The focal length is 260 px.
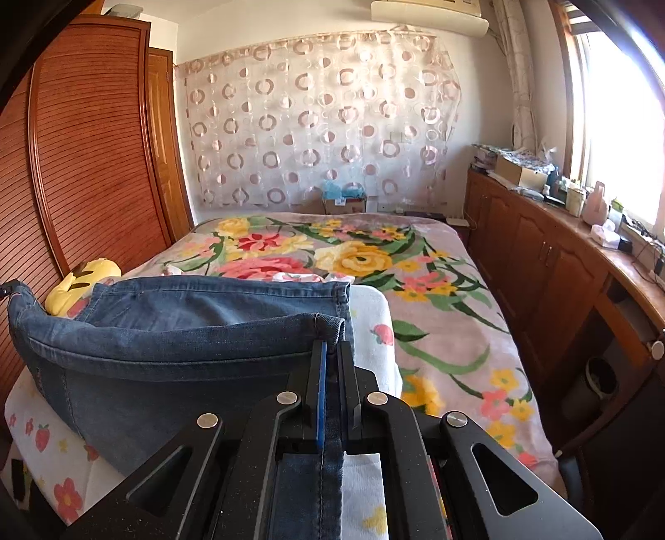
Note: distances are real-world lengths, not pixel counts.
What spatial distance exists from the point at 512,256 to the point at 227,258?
1494mm

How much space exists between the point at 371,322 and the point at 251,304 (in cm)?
16.6

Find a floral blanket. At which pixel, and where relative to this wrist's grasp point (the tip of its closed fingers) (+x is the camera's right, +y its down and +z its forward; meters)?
[374, 266], offset (0.161, -0.102, 0.824)

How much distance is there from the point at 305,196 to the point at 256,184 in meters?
0.43

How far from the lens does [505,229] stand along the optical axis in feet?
4.13

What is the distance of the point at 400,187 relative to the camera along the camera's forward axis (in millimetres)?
1839

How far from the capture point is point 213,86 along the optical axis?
4.786 feet

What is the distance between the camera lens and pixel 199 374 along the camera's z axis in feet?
0.49

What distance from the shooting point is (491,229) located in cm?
144.3

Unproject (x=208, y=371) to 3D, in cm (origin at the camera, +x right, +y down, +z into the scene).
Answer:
(-8.2, 5.8, 14.9)

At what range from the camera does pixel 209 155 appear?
182.4 cm

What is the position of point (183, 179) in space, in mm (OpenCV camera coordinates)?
(-1356, -958, 1930)

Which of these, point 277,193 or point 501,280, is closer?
point 501,280

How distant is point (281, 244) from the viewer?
1.15 m

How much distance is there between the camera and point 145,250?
107.1cm

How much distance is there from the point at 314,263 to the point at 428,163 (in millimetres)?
1356

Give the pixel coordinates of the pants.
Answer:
(175, 332)

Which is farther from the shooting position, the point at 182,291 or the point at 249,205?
the point at 249,205

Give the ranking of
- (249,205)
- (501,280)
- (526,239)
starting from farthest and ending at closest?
(249,205) → (501,280) → (526,239)
